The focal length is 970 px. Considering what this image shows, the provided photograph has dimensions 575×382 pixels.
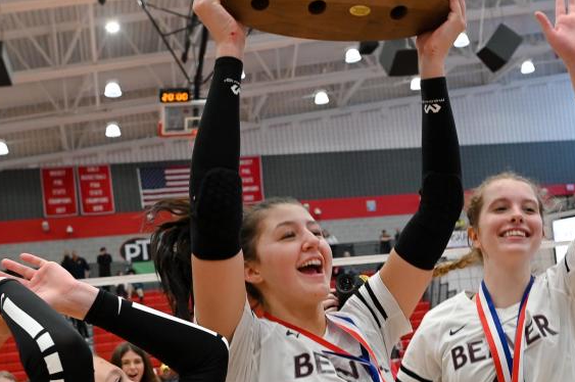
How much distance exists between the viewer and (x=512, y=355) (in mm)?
2551

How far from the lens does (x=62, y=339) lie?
147 cm

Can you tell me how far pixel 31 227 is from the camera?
26.3 meters

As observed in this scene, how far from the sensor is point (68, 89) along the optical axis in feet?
74.1

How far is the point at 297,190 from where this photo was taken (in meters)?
26.3

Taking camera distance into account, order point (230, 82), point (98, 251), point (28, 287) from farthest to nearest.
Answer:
point (98, 251) > point (230, 82) > point (28, 287)

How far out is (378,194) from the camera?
26.6 meters

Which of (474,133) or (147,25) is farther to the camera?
(474,133)

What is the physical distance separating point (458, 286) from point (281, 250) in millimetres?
16117

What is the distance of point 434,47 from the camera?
7.40ft

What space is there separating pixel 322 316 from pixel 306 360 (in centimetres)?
19

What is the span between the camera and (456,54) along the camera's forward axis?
2369 cm

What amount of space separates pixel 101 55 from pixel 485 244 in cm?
1881

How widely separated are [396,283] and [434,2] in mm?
648

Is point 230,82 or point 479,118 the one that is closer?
point 230,82

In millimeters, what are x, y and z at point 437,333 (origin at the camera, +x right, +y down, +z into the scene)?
(427, 406, 2710)

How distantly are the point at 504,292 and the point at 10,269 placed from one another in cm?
144

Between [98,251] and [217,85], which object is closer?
[217,85]

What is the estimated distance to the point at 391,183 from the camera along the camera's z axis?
87.5 ft

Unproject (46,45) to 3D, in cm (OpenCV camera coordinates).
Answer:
(-462, -279, 1985)

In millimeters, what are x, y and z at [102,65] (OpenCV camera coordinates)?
(-3545, -2403, 19724)

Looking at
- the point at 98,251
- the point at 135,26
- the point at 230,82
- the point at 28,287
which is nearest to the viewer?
the point at 28,287

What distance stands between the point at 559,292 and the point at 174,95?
13900 millimetres
